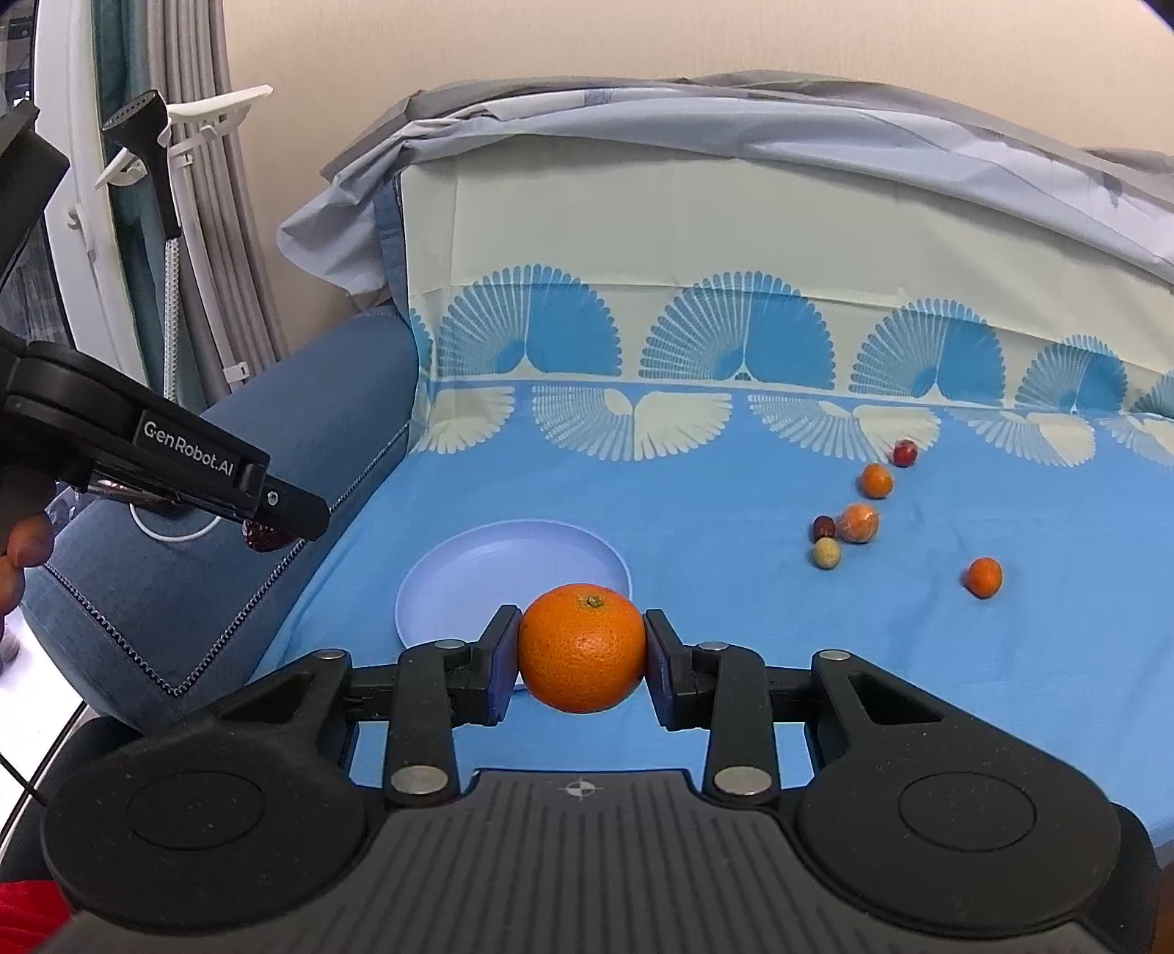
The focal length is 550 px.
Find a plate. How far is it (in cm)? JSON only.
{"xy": [486, 568], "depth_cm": 49.9}
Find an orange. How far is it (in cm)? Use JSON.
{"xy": [580, 637], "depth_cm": 12.4}
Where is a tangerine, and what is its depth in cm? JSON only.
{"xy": [874, 478], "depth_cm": 52.7}
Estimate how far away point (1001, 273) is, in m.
0.587
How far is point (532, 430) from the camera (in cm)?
73.0
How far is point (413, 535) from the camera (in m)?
0.561
